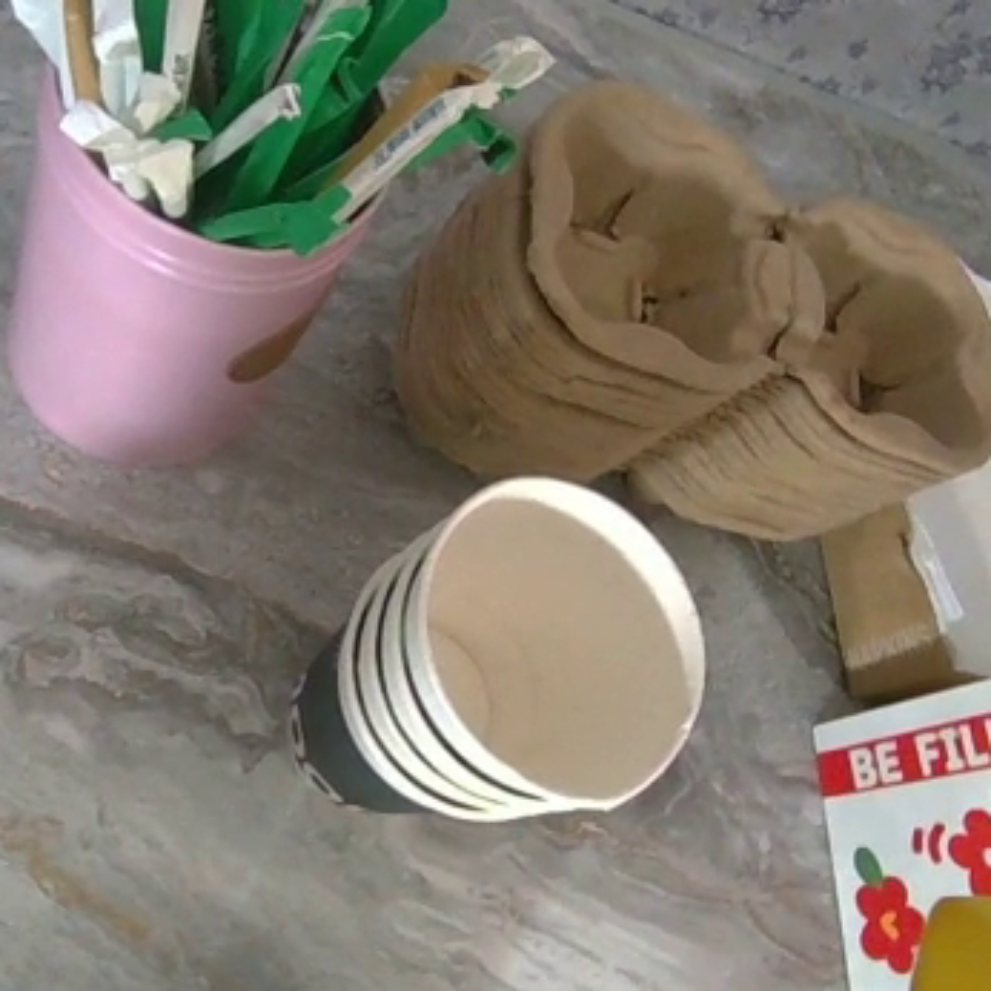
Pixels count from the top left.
Should the gripper head left in the camera's view if it wants to get sideways closer to the pink cup?
Yes.
To centre the pink cup by trimming the frame, which side should I trim, left or right?
Right.
Which side, left or right, should the arm veer to avoid clipping the brown cup carrier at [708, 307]?
Left.
Is a leftward sweep from the image centre the one that risks meeting the brown cup carrier?
No.
